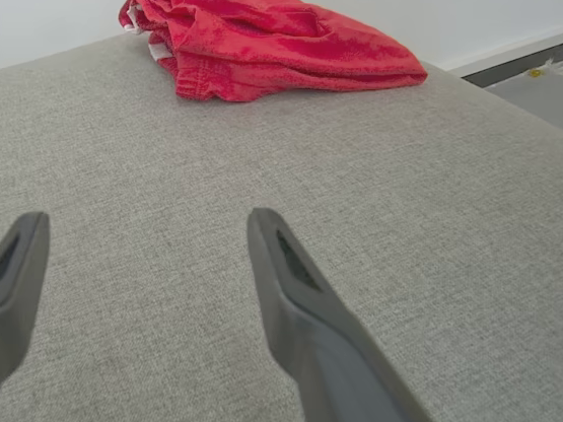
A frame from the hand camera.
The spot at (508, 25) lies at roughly 907 millimeters from the camera.
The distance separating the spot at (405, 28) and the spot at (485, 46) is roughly 180 millimeters.
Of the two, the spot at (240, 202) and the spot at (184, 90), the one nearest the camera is the spot at (240, 202).
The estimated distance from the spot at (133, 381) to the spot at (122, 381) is 4 millimeters.
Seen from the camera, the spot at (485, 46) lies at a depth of 907 millimeters.
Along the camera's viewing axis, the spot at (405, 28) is 804 millimeters out.
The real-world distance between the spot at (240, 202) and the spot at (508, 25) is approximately 827 millimeters.
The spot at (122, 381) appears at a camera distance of 167 millimeters.
